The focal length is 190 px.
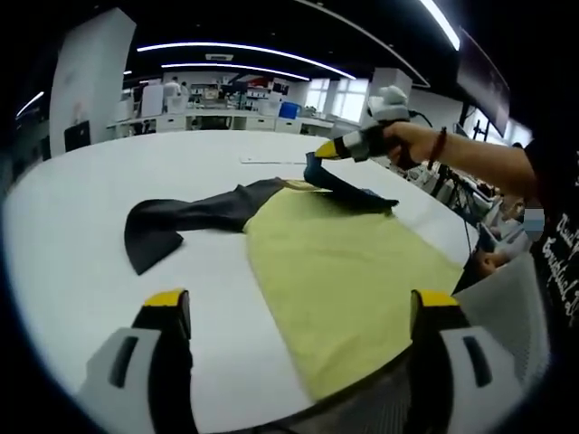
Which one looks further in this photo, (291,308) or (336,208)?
(336,208)

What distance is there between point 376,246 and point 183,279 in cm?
31.3

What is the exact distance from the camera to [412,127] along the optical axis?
23.9 centimetres

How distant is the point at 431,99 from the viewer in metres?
3.472

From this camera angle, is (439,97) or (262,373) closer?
(262,373)

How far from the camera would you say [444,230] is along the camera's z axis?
17.64 inches

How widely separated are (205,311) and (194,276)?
2.05 inches

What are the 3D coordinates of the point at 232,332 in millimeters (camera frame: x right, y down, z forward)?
(-65, 118, 156)

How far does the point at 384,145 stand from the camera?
277 mm

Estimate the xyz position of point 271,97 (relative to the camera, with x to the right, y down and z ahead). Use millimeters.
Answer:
(-363, -1639, 2307)

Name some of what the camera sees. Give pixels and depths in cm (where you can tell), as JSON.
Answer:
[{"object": "dark grey sleeve", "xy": [181, 221], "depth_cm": 26.2}, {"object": "blue sleeve", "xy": [348, 192], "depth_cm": 41.6}, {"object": "white tabletop", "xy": [109, 181]}]

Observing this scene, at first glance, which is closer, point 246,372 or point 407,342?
point 246,372

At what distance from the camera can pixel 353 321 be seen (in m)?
0.189

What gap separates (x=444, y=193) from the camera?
1.754 metres

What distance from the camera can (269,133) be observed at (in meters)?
1.087

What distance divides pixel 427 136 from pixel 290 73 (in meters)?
7.403

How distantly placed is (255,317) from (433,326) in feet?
0.557

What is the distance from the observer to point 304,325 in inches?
7.04
